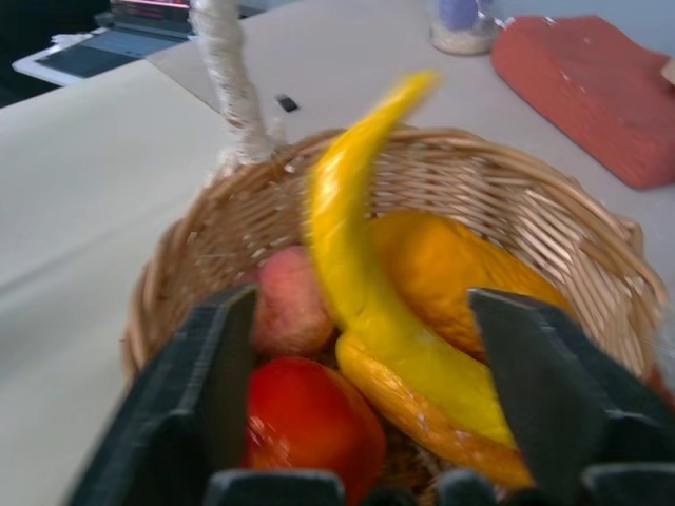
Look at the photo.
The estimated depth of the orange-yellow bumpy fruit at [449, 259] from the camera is 7.4 inches.
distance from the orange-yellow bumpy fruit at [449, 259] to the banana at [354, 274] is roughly 2.2 inches
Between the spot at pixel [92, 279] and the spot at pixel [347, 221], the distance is 8.9 inches.
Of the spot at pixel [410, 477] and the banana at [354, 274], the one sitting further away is the spot at pixel [410, 477].
